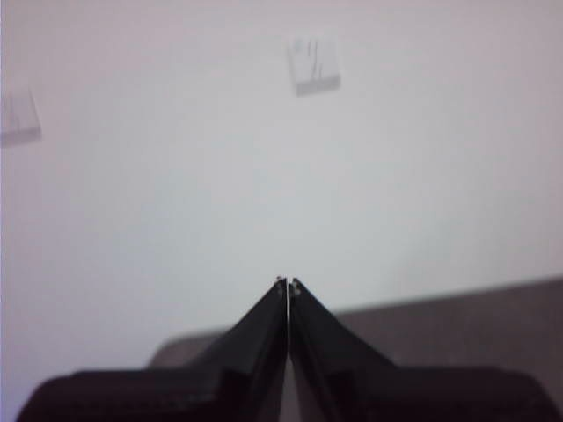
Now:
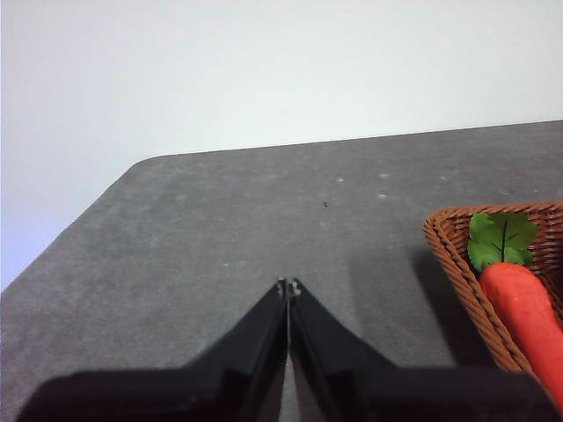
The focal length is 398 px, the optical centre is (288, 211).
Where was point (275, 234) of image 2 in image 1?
out of view
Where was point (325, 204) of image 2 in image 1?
hidden
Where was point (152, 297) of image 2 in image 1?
out of view
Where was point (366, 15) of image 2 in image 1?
[360, 212]
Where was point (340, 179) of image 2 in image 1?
hidden
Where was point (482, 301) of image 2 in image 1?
out of view
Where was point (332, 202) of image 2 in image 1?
hidden
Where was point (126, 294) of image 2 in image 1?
out of view
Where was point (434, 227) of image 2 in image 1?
out of view
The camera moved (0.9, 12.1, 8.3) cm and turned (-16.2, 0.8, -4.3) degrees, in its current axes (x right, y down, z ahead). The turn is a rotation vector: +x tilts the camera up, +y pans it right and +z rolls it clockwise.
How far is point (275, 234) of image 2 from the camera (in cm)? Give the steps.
In image 1: out of view, so can't triangulate
Estimated depth ≈ 47.3 cm
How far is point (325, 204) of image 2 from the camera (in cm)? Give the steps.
In image 1: hidden, so can't triangulate
Estimated depth ≈ 53.3 cm
